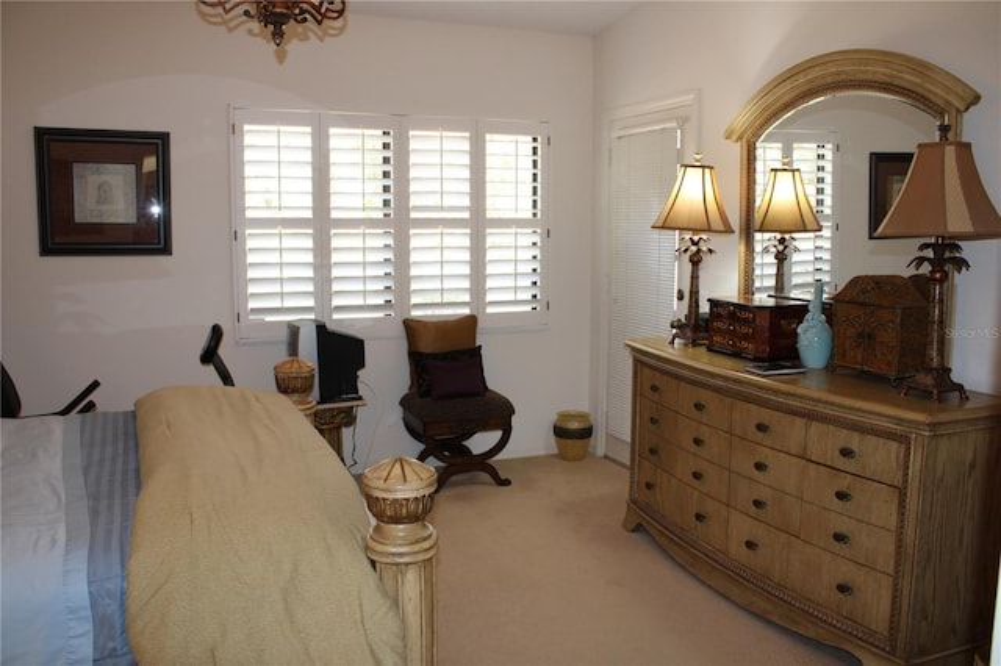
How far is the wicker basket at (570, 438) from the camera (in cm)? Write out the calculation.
Opposite edges: (573, 410), (573, 461)
Real size ≈ 33.8 cm
Apparent size = 461 - 410 = 51 px
Focal length ≈ 820 px
Distance = focal length * real size / apparent size = 820 * 33.8 / 51 = 543.5 cm
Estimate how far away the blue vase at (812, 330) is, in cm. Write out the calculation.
Opposite edges: (815, 280), (815, 369)
Real size ≈ 35.2 cm
Apparent size = 369 - 280 = 89 px
Distance = focal length * real size / apparent size = 820 * 35.2 / 89 = 324.3 cm
